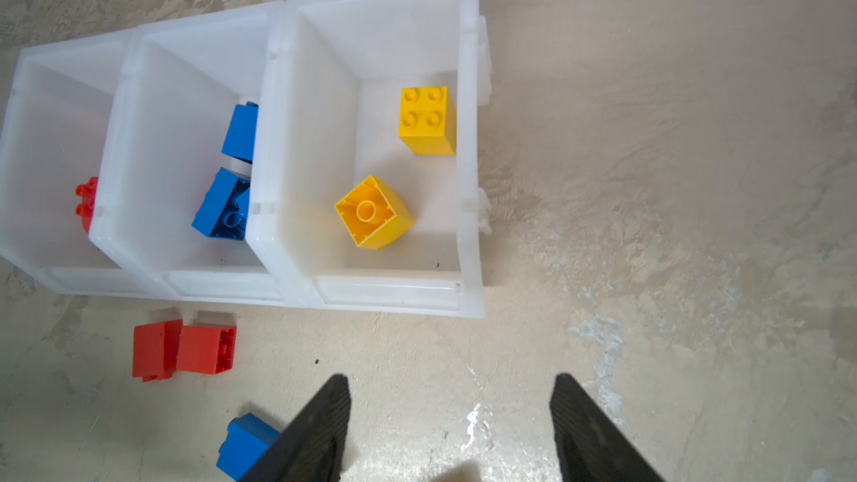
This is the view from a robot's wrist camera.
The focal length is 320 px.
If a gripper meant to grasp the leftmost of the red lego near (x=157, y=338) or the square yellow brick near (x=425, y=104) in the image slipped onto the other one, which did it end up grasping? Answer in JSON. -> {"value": "the square yellow brick"}
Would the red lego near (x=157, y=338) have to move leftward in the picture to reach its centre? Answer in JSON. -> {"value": "no"}
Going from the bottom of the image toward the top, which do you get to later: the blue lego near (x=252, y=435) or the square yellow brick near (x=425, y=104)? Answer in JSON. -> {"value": "the square yellow brick"}
